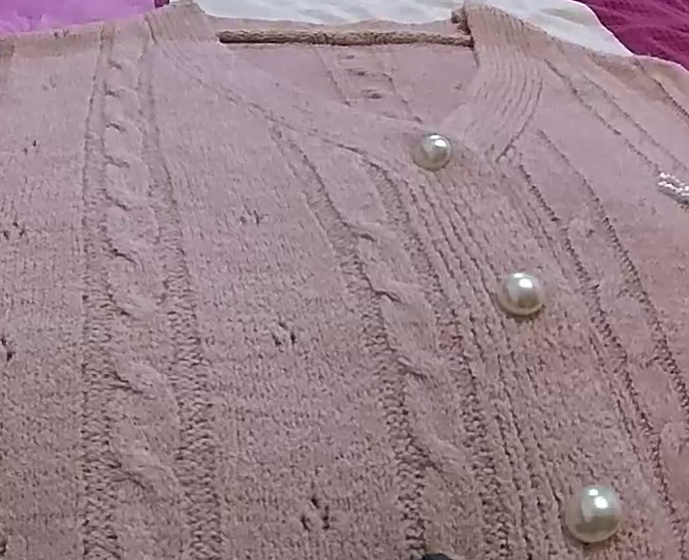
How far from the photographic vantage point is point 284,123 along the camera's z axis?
10.34 inches

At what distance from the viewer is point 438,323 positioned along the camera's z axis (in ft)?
0.621

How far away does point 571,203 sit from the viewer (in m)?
0.239

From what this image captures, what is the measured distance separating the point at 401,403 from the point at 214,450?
45 millimetres

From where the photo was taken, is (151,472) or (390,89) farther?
(390,89)

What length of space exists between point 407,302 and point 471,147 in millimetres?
77

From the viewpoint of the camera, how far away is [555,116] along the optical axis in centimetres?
29.6

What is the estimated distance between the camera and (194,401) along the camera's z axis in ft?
0.511

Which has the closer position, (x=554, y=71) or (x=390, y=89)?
(x=390, y=89)

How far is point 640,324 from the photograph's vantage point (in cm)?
20.4

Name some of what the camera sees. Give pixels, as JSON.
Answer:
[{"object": "pink cable-knit cardigan", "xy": [175, 327]}]

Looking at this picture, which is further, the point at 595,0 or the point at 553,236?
the point at 595,0

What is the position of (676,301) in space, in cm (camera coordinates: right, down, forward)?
(10.6, 0.3, 21.2)

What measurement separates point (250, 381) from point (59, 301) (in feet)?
0.180

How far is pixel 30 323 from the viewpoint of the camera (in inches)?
6.58

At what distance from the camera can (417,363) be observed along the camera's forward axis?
0.176 metres

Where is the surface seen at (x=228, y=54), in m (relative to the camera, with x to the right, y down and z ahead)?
(-0.048, -0.102, 0.313)

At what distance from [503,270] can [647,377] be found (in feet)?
0.167
